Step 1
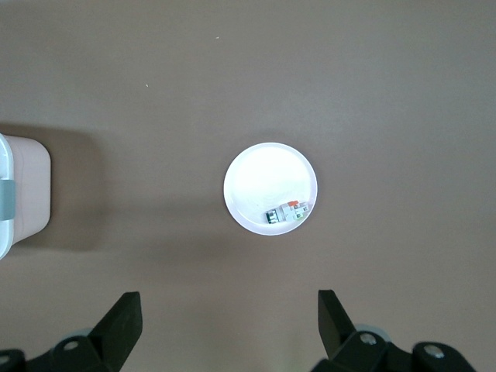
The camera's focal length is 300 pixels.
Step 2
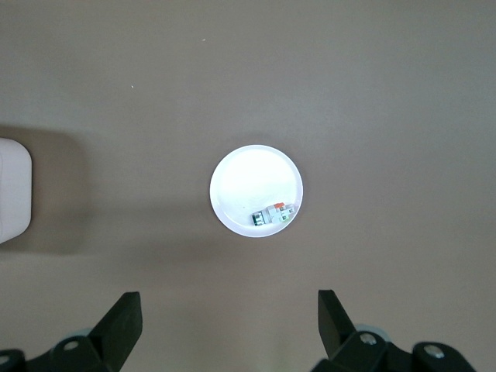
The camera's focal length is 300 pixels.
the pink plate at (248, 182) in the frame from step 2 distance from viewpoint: 0.602m
